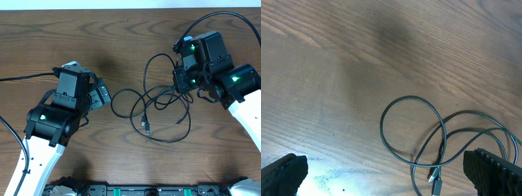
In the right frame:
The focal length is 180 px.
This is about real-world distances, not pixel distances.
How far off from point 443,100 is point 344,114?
0.196m

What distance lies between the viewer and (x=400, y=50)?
35.2cm

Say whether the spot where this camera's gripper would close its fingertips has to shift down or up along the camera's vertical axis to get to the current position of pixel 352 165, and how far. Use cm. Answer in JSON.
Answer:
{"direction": "down", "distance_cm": 8.1}

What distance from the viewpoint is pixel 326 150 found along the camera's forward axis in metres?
0.291

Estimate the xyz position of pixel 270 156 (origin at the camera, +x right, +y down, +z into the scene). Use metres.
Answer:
(-0.191, 0.093, 0.267)

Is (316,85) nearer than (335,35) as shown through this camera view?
Yes

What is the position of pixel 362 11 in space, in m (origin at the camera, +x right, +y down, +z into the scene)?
(-0.057, -0.168, 0.342)

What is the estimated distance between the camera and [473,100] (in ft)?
1.258

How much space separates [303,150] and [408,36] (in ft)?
0.944

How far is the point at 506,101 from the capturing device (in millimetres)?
407

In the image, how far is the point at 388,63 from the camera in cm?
34.2

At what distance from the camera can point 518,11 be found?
0.456 metres

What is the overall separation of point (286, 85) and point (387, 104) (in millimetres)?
176

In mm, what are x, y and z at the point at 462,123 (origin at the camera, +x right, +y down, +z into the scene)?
(145, 53, 368)

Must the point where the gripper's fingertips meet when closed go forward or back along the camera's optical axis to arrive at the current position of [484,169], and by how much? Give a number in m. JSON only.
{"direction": "back", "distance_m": 0.017}

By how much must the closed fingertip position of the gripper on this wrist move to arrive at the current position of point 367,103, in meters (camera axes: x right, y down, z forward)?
(-0.039, -0.023, 0.226)

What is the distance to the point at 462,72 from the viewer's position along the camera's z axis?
1.264 ft

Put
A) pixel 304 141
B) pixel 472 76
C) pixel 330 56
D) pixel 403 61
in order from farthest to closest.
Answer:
pixel 472 76 > pixel 403 61 > pixel 330 56 > pixel 304 141

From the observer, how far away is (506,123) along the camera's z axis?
0.398 metres

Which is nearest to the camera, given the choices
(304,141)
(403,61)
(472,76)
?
(304,141)

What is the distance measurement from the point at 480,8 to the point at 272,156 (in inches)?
20.62

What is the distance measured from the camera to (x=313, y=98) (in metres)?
0.296

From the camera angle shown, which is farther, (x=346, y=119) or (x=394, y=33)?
(x=394, y=33)

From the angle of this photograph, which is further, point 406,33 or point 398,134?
point 406,33

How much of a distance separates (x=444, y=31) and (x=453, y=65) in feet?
0.252

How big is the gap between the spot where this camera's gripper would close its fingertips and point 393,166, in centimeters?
24.1

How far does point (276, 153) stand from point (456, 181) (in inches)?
12.92
